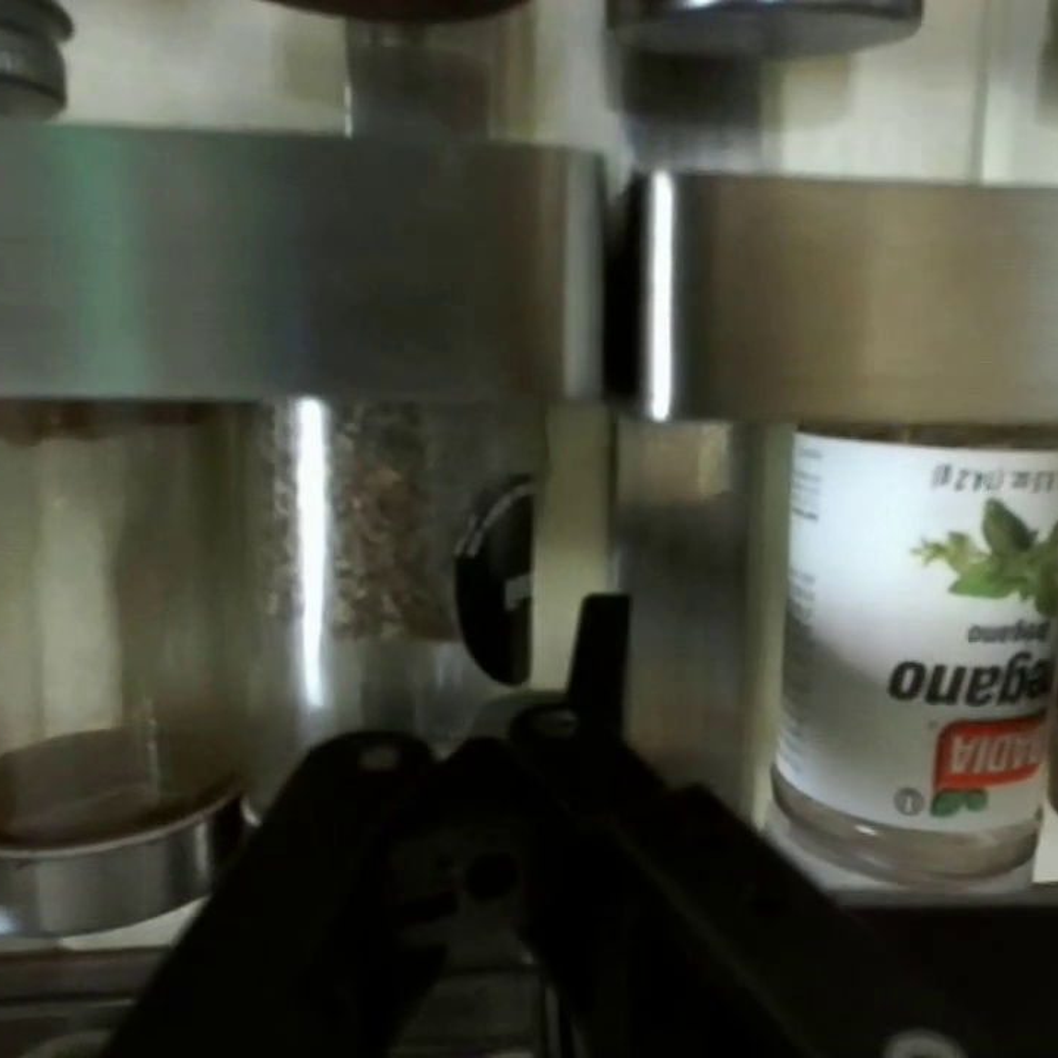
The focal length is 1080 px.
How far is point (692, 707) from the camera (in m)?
0.203
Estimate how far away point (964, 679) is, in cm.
15.8
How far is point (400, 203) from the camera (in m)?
0.102
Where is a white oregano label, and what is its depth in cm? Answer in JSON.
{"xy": [929, 526], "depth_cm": 15.5}
